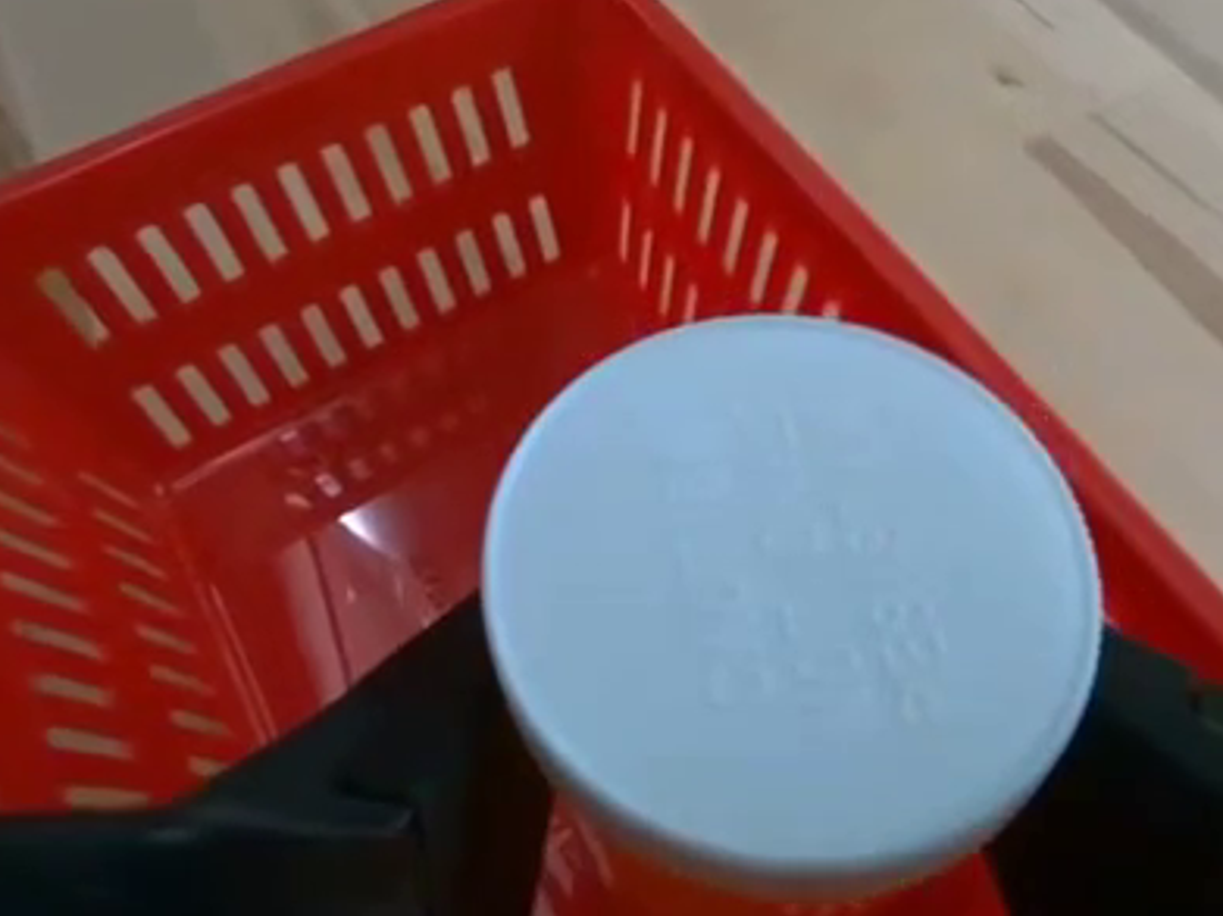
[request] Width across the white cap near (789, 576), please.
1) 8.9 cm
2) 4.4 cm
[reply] 2)
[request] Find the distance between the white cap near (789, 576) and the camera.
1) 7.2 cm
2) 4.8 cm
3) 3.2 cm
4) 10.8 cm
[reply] 1)
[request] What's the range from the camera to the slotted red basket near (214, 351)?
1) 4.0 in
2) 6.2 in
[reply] 2)
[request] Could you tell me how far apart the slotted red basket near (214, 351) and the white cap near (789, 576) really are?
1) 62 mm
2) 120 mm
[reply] 2)
